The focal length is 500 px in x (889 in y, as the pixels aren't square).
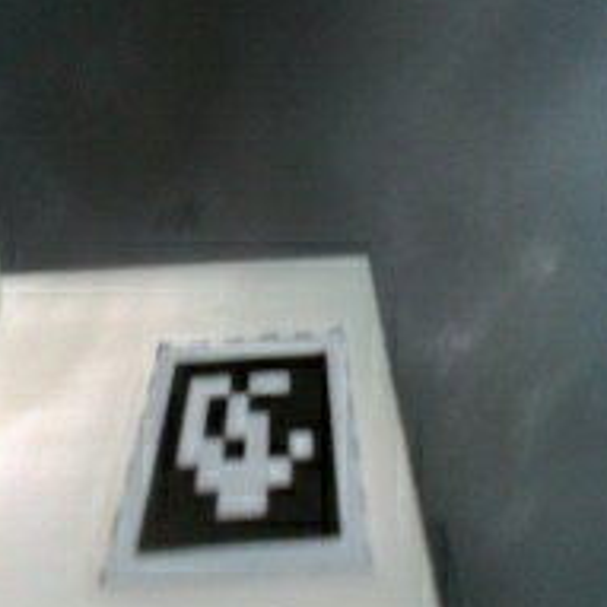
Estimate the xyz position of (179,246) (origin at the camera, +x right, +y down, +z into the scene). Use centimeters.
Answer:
(-3.6, -0.9, 14.7)

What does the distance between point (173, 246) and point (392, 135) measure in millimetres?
66

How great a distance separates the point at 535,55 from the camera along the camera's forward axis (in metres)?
0.134

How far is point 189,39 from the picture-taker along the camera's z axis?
132mm

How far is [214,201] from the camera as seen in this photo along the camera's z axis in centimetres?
14.4

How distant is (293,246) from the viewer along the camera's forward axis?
0.147 metres

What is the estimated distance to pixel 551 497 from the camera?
0.170m

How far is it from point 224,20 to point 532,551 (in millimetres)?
142

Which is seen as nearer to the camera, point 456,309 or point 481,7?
point 481,7

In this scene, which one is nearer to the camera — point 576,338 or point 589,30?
point 589,30

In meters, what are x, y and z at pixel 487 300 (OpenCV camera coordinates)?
(0.055, -0.001, 0.152)

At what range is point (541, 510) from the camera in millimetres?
171

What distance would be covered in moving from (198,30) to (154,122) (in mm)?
19

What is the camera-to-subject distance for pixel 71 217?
0.145 m

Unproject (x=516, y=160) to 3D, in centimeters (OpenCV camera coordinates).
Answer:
(6.0, -2.3, 14.1)

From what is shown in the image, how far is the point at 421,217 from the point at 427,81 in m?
0.022

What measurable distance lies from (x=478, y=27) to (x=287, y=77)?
51 mm

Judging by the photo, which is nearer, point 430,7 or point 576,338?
point 430,7

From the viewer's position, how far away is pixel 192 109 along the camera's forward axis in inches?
5.40

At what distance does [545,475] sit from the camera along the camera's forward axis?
168 mm

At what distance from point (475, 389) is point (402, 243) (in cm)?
3.8
